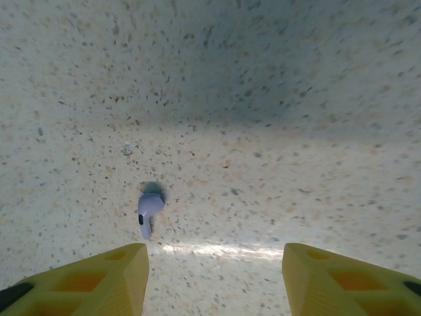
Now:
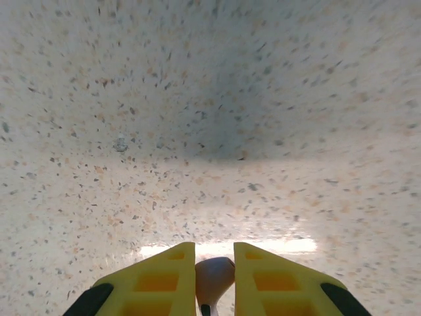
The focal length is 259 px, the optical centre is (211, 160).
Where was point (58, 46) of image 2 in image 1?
[83, 69]
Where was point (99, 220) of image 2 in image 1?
[107, 212]
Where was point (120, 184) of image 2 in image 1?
[125, 182]
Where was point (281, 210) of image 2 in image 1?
[259, 214]
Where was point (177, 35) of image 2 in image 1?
[175, 62]
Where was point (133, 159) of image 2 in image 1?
[136, 162]
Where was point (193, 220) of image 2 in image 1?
[183, 217]
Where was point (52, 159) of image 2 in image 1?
[73, 159]
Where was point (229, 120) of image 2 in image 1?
[215, 133]
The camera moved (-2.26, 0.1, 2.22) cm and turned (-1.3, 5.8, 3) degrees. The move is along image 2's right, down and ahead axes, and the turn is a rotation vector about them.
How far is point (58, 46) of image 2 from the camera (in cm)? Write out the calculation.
Same point in image 1: (83, 69)
Lens distortion: small
With the camera's turn undone = (83, 69) rotated by (1.3, -5.8, -3) degrees = (42, 65)
Parallax in y = 65 - 46 = 19 px
Pixels from centre = 65 - 160 = -95 px
Depth = (focal length × move down - pixels from centre × move ahead) / parallax = (259 × 0.1 - (-95) × 2.22) / 19 = (25.9 - (-210.9)) / 19 = 236.8 / 19 = 12.5 cm
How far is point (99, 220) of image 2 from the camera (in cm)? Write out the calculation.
Same point in image 1: (107, 212)
Lens distortion: small
With the camera's turn undone = (107, 212) rotated by (1.3, -5.8, -3) degrees = (79, 215)
Parallax in x = 79 - 99 = -20 px
Pixels from centre = 79 - 211 = -132 px
Depth = (focal length × move right - pixels from centre × move ahead) / parallax = (259 × (-2.26) - (-132) × 2.22) / (-20) = (-585.34 - (-293.04)) / (-20) = -292.3 / (-20) = 14.6 cm
